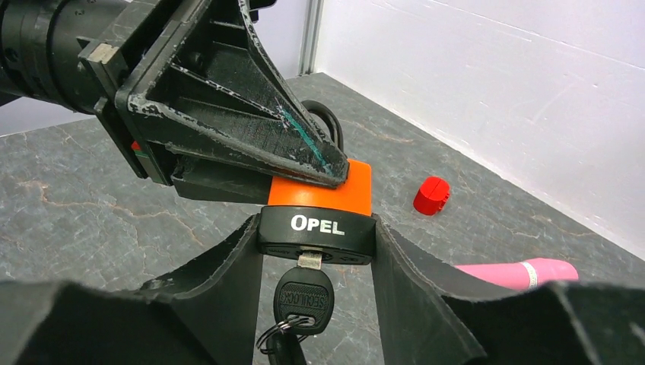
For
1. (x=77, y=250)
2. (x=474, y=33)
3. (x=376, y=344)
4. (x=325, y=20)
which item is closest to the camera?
(x=376, y=344)

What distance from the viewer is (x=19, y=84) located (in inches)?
6.01

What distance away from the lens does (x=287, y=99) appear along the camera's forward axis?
0.469ft

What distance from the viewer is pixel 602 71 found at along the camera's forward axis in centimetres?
47.9

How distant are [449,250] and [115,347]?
463 mm

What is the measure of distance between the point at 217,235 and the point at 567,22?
592 mm

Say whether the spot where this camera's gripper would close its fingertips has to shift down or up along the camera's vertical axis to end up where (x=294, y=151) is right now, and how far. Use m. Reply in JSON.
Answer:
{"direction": "up", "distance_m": 0.030}

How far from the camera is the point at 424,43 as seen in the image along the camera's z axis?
0.659m

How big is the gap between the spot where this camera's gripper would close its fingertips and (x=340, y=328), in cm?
23.6

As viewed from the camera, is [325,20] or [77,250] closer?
[77,250]

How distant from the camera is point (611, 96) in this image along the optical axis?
483mm

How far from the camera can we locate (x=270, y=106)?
139 millimetres

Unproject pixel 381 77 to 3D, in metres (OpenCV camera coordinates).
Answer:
(0.140, -0.247, 0.759)

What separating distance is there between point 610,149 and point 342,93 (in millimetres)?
516

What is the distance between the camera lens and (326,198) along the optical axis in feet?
0.428

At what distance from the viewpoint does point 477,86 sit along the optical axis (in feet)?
2.014

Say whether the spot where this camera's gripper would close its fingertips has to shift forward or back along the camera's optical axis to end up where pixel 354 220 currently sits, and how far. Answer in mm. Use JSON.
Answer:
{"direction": "back", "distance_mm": 22}

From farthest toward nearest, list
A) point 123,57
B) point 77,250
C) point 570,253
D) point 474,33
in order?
point 474,33
point 570,253
point 77,250
point 123,57

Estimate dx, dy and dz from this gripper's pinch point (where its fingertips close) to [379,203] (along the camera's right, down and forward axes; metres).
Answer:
(0.090, 0.013, 0.356)

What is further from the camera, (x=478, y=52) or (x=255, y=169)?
(x=478, y=52)

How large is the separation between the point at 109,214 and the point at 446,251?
17.39 inches

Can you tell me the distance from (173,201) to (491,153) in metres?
0.571

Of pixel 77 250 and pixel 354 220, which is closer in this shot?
pixel 354 220

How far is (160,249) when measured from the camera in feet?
1.249

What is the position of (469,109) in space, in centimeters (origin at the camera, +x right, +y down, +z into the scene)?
(29.0, -14.4, 63.9)

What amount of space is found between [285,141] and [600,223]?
641 mm

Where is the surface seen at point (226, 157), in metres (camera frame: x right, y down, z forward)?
(-0.037, -0.010, 0.128)
